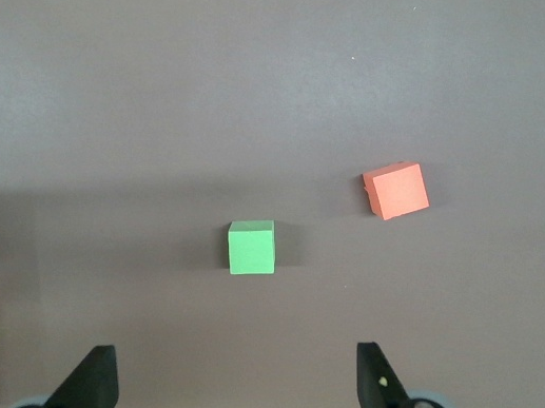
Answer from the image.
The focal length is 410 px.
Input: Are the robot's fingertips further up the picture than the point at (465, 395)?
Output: Yes.
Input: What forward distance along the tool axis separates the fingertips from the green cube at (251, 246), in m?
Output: 0.375 metres in the pointing direction.
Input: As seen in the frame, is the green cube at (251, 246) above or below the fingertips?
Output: The green cube at (251, 246) appears above the fingertips in the frame.
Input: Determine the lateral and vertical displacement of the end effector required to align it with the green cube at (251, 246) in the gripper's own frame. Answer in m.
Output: Move the gripper 0.004 metres left and 0.044 metres down.
